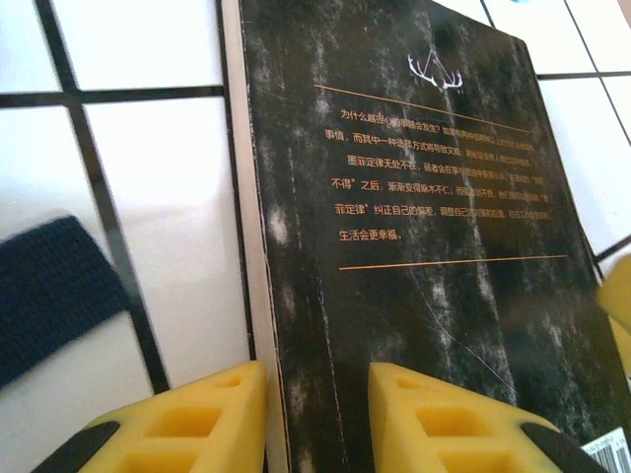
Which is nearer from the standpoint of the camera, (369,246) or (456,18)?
(369,246)

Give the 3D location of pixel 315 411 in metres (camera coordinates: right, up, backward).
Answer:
(0.000, -0.040, -0.089)

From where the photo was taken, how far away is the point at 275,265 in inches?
3.64

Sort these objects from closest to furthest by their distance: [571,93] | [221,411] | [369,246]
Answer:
1. [221,411]
2. [369,246]
3. [571,93]

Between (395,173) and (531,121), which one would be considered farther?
(531,121)

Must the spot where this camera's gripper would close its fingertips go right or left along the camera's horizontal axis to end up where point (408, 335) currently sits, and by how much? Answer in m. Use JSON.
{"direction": "right", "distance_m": 0.024}

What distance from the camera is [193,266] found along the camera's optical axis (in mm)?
97

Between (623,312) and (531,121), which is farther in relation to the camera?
(531,121)

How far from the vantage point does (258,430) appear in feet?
0.264

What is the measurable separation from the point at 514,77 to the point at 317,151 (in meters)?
0.115

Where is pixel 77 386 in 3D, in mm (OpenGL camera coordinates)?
(-49, -30, -79)

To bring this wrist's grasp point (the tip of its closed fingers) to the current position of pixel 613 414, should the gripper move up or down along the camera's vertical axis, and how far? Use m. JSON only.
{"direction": "down", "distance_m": 0.031}

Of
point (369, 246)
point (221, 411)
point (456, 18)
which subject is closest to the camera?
point (221, 411)

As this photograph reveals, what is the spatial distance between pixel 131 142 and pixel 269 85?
0.039 m

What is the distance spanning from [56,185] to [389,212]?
0.084m

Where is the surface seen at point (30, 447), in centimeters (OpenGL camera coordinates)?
(-5.4, -4.0, -7.4)

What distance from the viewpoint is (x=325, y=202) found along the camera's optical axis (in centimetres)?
10.4

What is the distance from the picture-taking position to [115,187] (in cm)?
9.3

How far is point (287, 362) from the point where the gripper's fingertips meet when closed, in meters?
0.011

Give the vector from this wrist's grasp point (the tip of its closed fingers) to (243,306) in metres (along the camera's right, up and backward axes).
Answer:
(-0.020, 0.017, -0.007)

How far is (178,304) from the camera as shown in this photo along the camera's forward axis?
93 mm

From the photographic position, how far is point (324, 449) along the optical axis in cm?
8.8

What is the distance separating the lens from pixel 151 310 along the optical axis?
90 mm

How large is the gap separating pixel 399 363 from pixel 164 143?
0.084 metres

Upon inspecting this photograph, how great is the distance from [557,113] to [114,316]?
0.760 ft

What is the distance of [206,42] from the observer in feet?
0.379

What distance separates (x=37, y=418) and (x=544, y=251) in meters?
0.160
